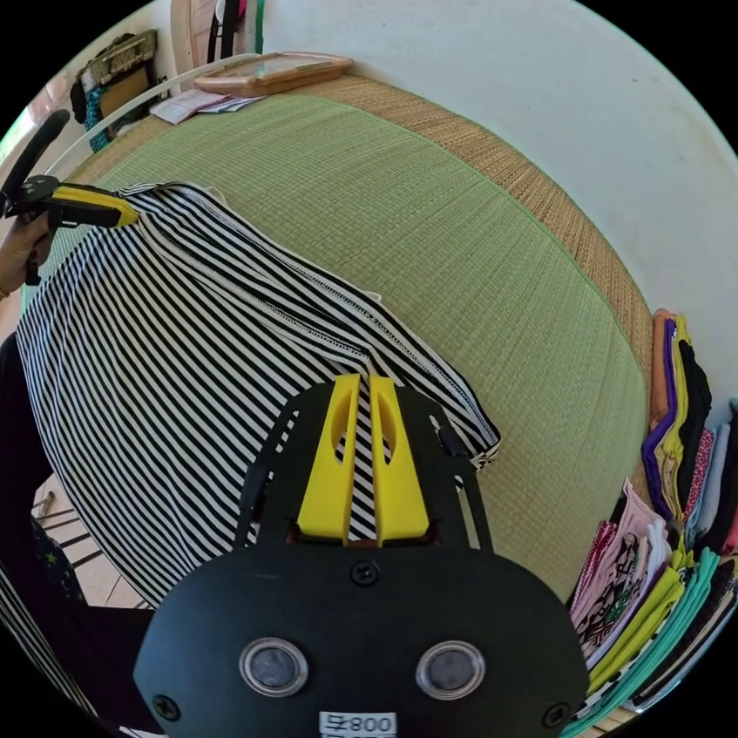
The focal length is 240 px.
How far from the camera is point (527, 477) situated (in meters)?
0.23

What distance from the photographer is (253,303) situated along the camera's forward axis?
214mm

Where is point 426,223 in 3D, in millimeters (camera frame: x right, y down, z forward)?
(75, -191, 285)

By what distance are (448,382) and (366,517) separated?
14.3cm

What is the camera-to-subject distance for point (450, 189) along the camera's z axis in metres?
0.31

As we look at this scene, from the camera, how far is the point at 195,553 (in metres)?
0.15

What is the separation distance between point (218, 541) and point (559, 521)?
40.2 cm

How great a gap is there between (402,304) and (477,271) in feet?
0.39

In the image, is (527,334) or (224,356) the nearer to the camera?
(224,356)

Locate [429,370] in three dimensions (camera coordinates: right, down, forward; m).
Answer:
(0.056, 0.001, 0.220)

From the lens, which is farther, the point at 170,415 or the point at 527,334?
the point at 527,334

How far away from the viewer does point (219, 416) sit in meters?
0.19

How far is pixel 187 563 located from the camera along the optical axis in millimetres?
144

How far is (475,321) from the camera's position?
10.35 inches

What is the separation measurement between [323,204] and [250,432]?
276 millimetres

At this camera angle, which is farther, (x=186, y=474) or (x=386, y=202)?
(x=386, y=202)

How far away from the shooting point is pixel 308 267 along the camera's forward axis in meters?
0.23

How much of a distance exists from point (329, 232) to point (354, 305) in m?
0.11

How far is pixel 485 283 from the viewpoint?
279mm

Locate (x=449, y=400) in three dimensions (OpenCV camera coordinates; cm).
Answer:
(7.4, 2.8, 21.7)

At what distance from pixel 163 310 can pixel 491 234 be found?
429mm
